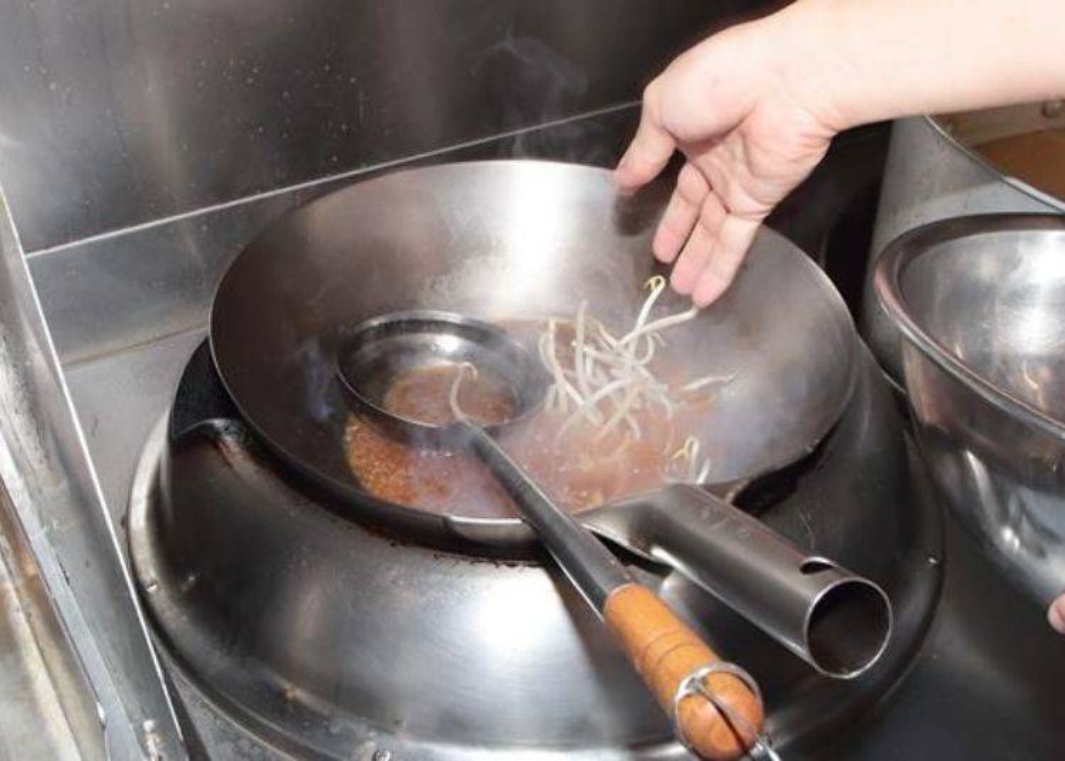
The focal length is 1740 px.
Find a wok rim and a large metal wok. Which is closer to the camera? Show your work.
Wok rim: pixel (514, 523), depth ≈ 85.6 cm
Large metal wok: pixel (517, 276), depth ≈ 114.2 cm
Depths: 85.6 < 114.2
Answer: wok rim
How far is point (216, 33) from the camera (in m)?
1.088
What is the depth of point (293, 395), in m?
1.032
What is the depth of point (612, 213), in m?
1.113
